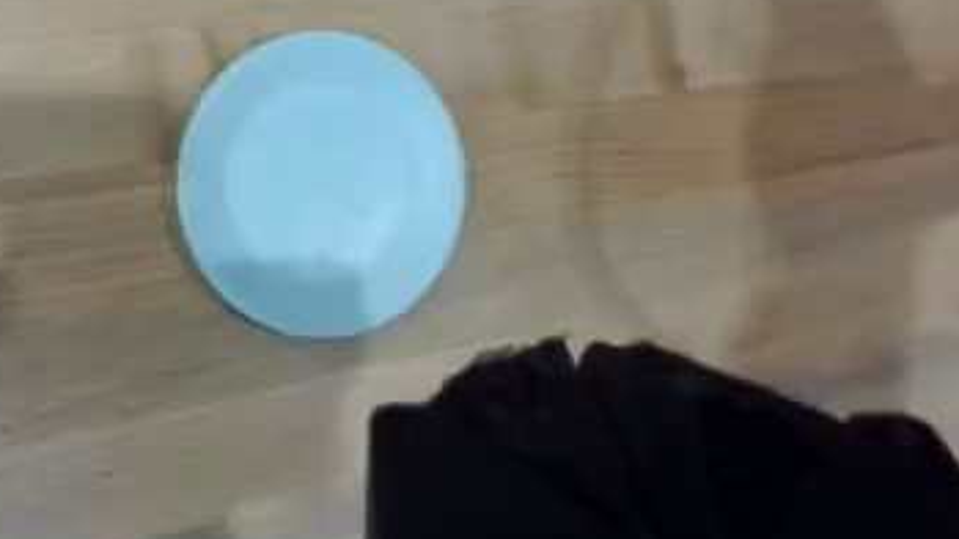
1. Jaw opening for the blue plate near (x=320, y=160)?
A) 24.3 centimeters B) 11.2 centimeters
B) 11.2 centimeters
